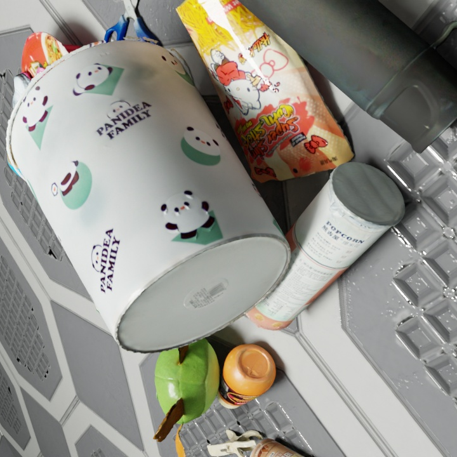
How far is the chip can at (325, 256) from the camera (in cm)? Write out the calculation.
Edges: (247, 314), (392, 179)
Actual span across the view ≈ 20.0 cm
Span in the image = √((392 − 247)² + (314 − 179)²) = 198 px
Focal length ≈ 580 px
Depth = focal length × actual span ÷ span in the image = 580 × 20.0 ÷ 198 = 58.6 cm
